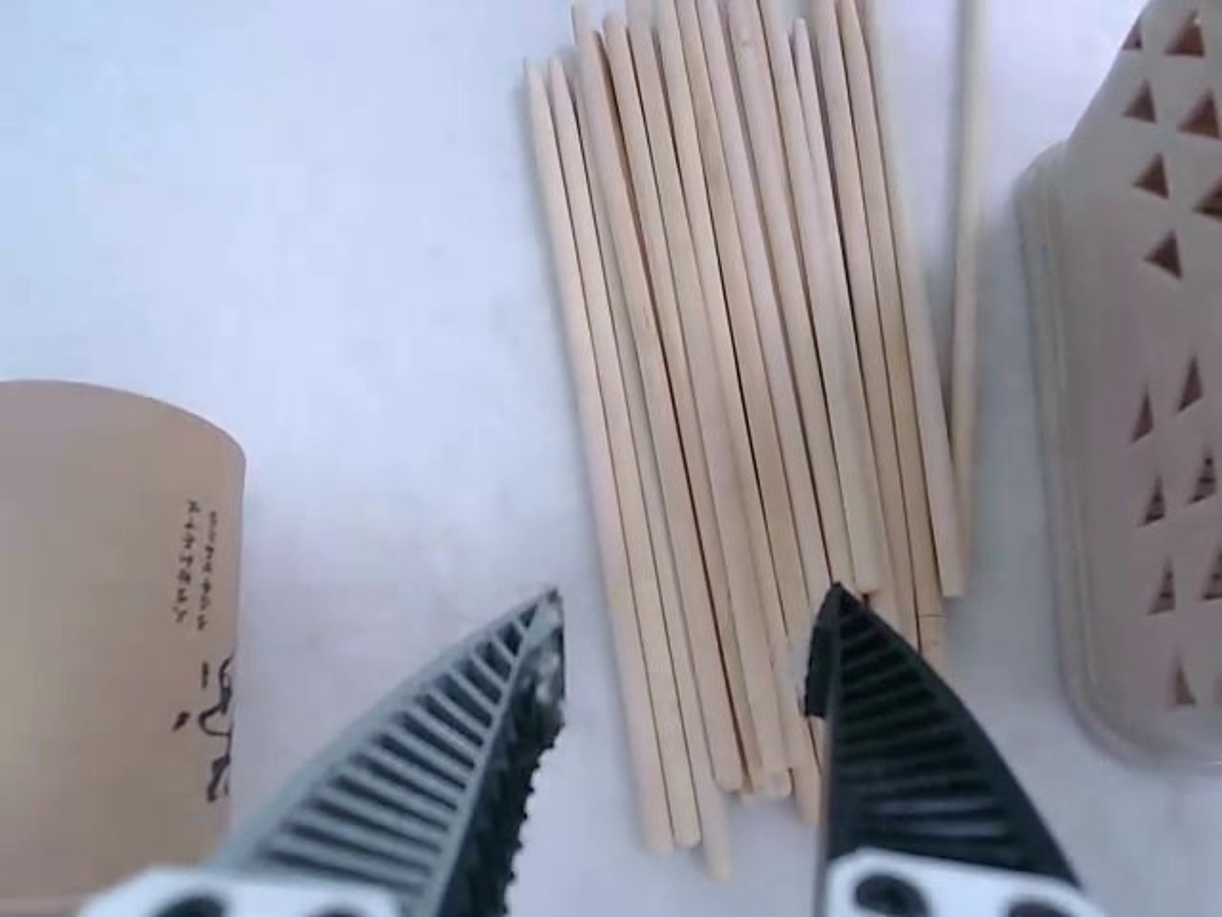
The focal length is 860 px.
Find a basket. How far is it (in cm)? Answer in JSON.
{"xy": [1146, 383], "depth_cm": 15.4}
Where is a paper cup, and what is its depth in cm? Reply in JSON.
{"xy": [107, 631], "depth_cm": 13.2}
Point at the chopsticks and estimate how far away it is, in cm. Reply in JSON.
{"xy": [736, 383], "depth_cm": 19.2}
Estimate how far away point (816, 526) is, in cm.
18.2
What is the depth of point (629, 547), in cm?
18.3
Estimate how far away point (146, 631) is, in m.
0.137
